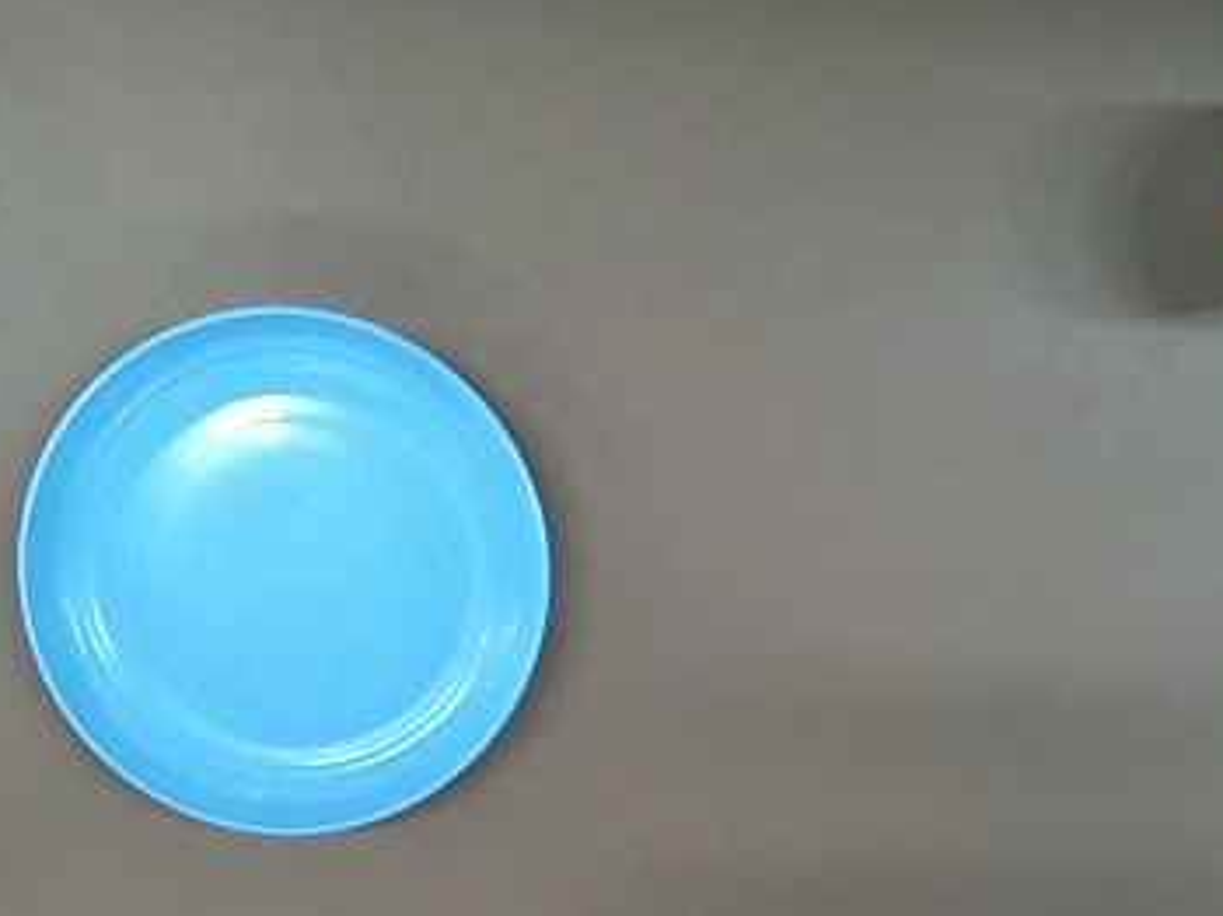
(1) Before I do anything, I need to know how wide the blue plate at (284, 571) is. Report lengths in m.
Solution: 0.201
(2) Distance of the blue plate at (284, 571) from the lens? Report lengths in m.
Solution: 0.523
